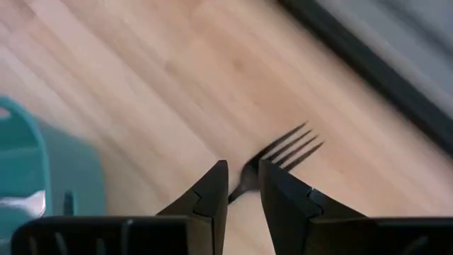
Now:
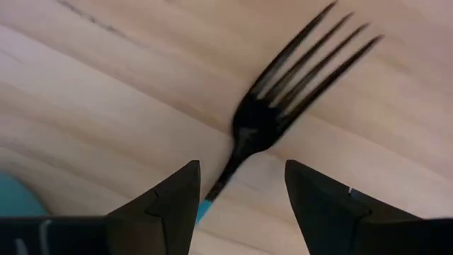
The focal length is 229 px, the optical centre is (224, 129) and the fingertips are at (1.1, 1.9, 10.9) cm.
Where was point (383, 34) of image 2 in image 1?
[325, 142]
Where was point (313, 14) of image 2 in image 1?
[294, 126]
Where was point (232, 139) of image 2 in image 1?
[240, 178]
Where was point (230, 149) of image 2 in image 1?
[238, 182]
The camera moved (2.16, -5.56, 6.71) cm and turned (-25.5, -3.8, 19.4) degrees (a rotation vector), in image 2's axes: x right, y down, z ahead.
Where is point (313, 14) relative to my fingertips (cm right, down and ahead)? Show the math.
In image 1: (294, 126)
Lens distortion: small
Without the rotation = (294, 126) rotated by (25.5, 3.8, -19.4) degrees = (297, -15)
Disparity in y = -15 - 14 = -29 px
Pixels from centre = -15 - 129 = -144 px
Depth = (focal length · move down - pixels from centre · move ahead) / disparity = (229 · (-5.56) - (-144) · 6.71) / (-29) = (-1273.24 - (-966.24)) / (-29) = -307 / (-29) = 10.6 cm
Right of the camera = (x - centre x) · depth / focal length = (313 - 224) · 10.6 / 229 = 4.1 cm
Down from the camera = (y - centre y) · depth / focal length = (14 - 129) · 10.6 / 229 = -5.3 cm
Offset = (right, down, depth) - fingertips = (4.1, -5.3, 10.6) - (1.1, 1.9, 10.9) = (3.0, -7.2, -0.3) cm
Between the fingers? no
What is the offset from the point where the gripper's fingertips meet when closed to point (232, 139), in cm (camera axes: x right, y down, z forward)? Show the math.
In image 1: (240, 178)
Lens distortion: small
Without the rotation = (240, 178) rotated by (25.5, 3.8, -19.4) degrees = (254, 65)
Disparity in y = 65 - 139 = -74 px
Pixels from centre = 65 - 129 = -64 px
Depth = (focal length · move down - pixels from centre · move ahead) / disparity = (229 · (-5.56) - (-64) · 6.71) / (-74) = (-1273.24 - (-429.44)) / (-74) = -843.8 / (-74) = 11.4 cm
Right of the camera = (x - centre x) · depth / focal length = (232 - 224) · 11.4 / 229 = 0.4 cm
Down from the camera = (y - centre y) · depth / focal length = (139 - 129) · 11.4 / 229 = 0.5 cm
Offset = (right, down, depth) - fingertips = (0.4, 0.5, 11.4) - (1.1, 1.9, 10.9) = (-0.7, -1.4, 0.5) cm
Between the fingers? maybe
